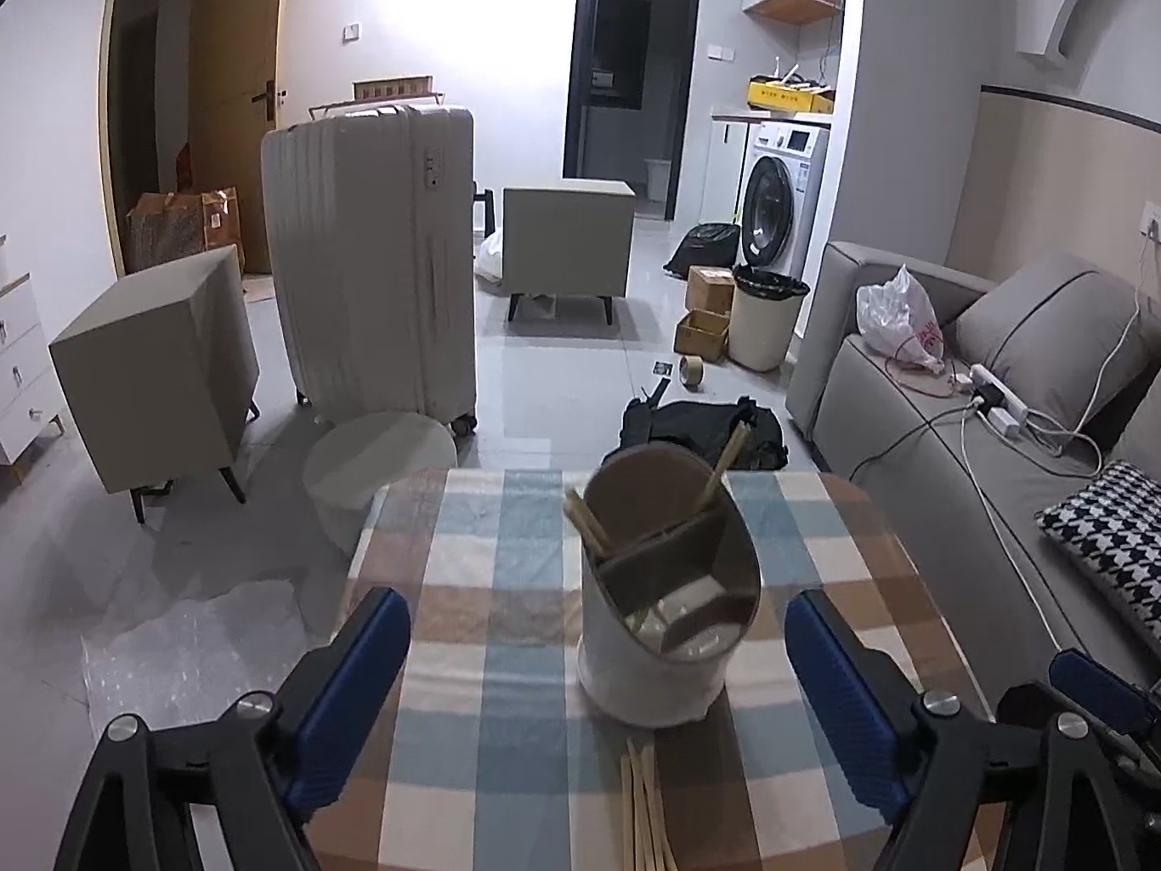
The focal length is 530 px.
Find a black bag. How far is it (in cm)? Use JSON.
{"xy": [702, 427], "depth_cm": 117.1}
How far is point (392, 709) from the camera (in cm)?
34.2
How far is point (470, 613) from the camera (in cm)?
42.5
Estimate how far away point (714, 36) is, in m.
2.432
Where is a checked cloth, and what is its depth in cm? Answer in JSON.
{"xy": [466, 848], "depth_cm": 26.5}
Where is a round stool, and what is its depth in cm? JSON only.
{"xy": [366, 453], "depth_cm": 84.8}
